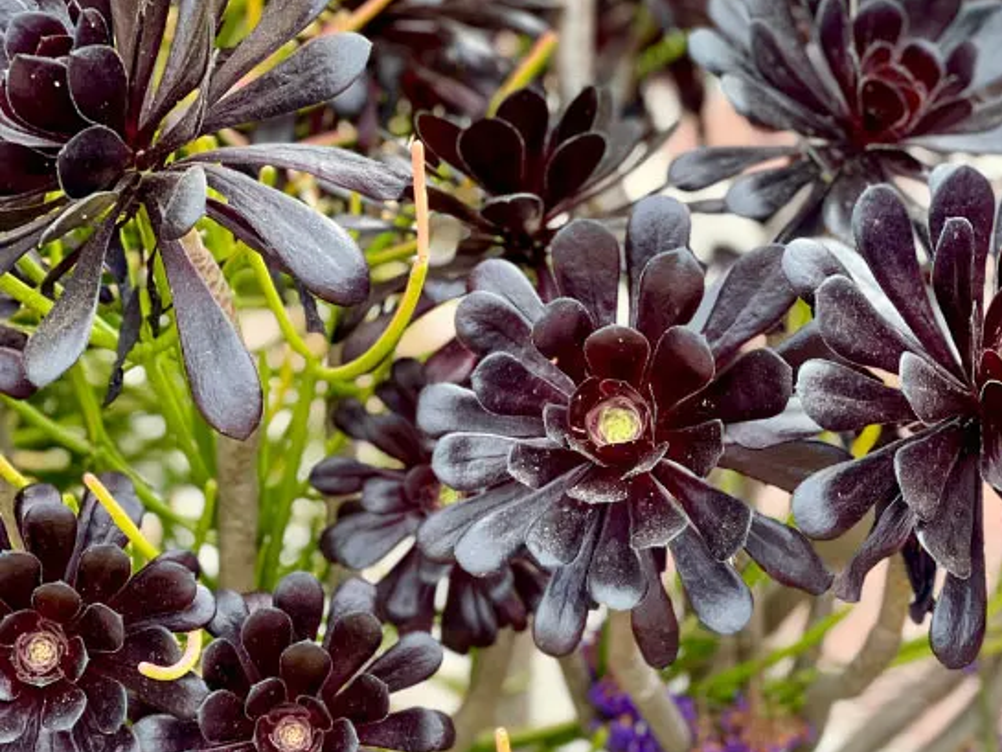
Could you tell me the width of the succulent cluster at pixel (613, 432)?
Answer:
Looks like 14.8 cm.
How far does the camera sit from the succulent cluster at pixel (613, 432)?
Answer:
Approximately 70.6 cm.
